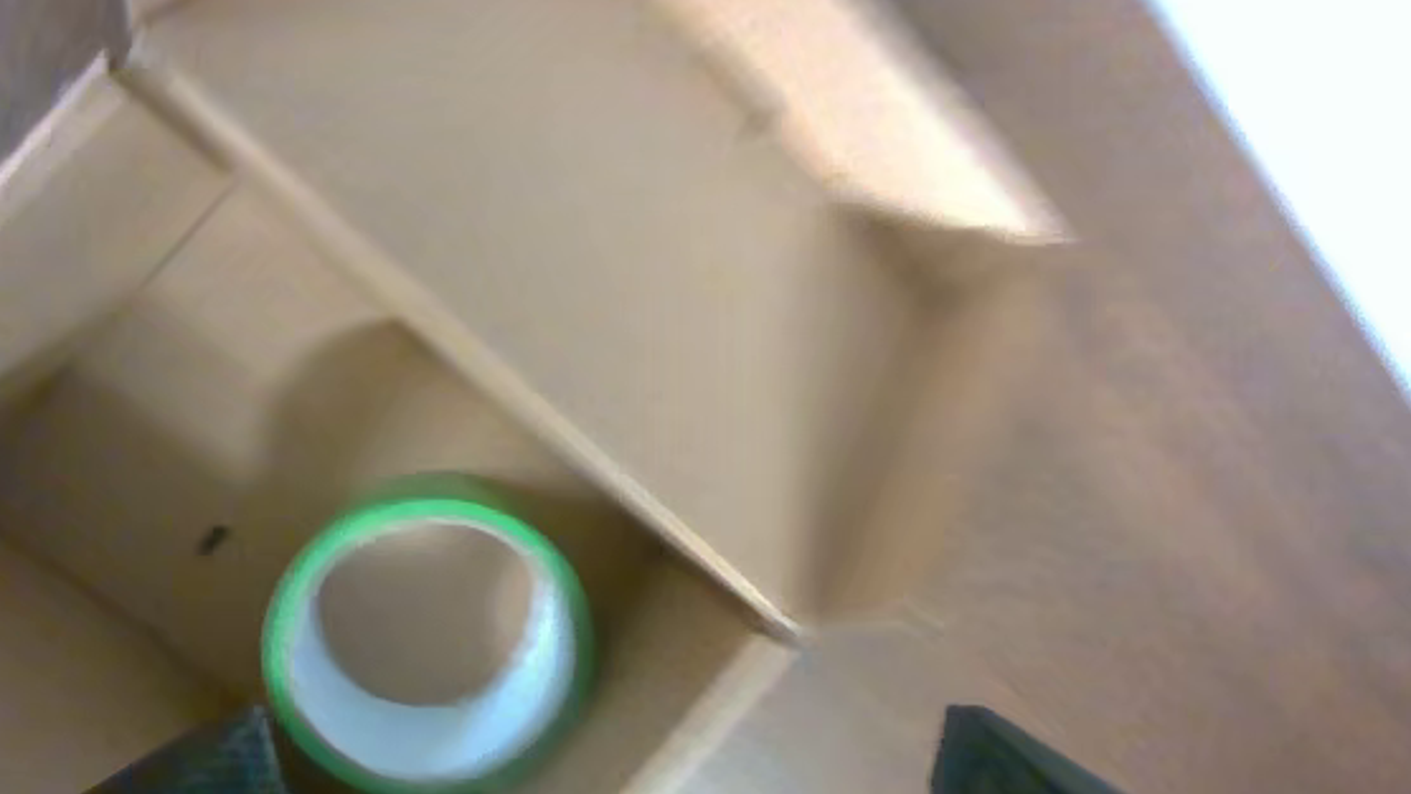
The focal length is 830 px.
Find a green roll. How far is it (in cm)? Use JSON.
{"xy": [435, 752], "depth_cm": 25.2}
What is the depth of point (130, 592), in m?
0.26
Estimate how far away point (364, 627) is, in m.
0.28
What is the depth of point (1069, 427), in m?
0.33
